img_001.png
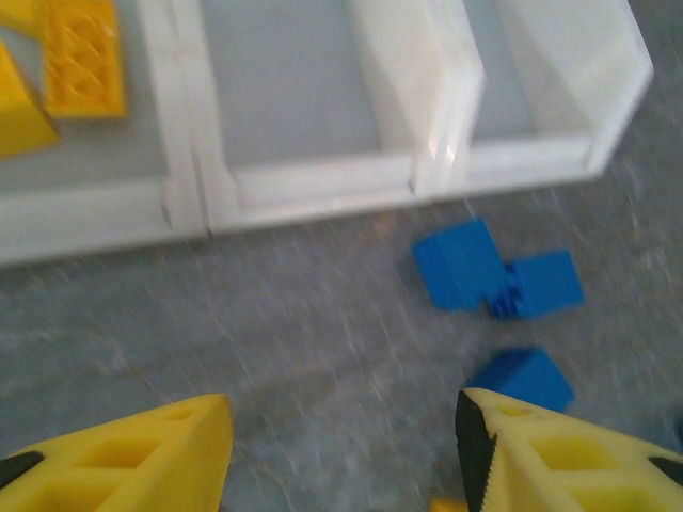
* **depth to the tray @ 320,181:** 7.8 in
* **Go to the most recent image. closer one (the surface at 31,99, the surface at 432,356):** The surface at 31,99
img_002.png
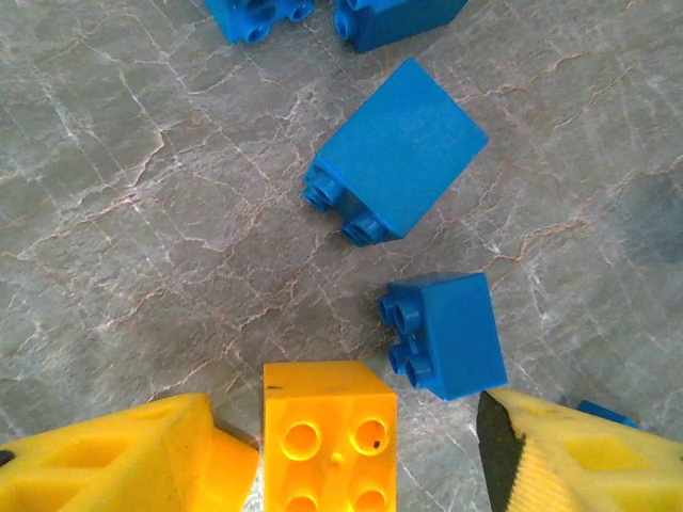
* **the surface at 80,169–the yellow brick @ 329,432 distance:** 4.1 in
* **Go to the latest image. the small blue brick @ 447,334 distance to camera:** 4.4 in
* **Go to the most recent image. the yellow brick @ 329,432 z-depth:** 3.8 in
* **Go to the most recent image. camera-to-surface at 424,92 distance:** 4.4 in
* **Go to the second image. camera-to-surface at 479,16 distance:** 5.9 in
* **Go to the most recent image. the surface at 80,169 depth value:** 4.9 in
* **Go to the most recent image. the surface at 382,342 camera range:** 5.5 in
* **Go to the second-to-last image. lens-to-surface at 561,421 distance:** 2.9 in
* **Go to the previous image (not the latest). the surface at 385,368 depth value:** 9.1 in
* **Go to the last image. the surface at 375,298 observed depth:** 5.5 in
